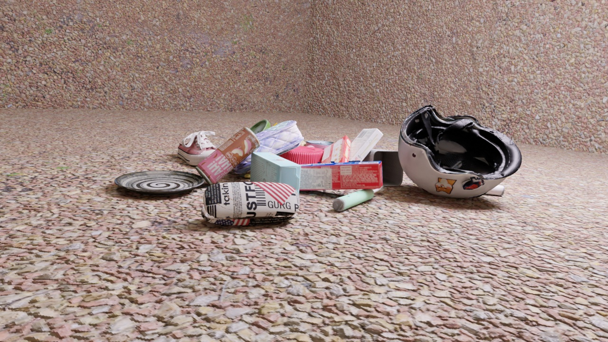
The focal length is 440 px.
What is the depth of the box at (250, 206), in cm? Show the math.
Edges: (203, 203), (299, 203)
Actual size ≈ 16.2 cm
Apparent size = 299 - 203 = 96 px
Distance from the camera = focal length × actual size / apparent size = 440 × 16.2 / 96 = 74.2 cm
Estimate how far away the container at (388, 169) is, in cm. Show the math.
Edges: (363, 161), (399, 161)
Actual size ≈ 9.4 cm
Apparent size = 399 - 363 = 36 px
Distance from the camera = focal length × actual size / apparent size = 440 × 9.4 / 36 = 114.9 cm
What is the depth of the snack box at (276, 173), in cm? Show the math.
Edges: (251, 164), (300, 178)
Actual size ≈ 11.2 cm
Apparent size = √((300 - 251)² + (178 - 164)²) = 51 px
Distance from the camera = focal length × actual size / apparent size = 440 × 11.2 / 51 = 96.6 cm
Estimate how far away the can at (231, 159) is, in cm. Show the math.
Edges: (202, 177), (255, 134)
Actual size ≈ 15.1 cm
Apparent size = √((255 - 202)² + (177 - 134)²) = 68 px
Distance from the camera = focal length × actual size / apparent size = 440 × 15.1 / 68 = 97.7 cm
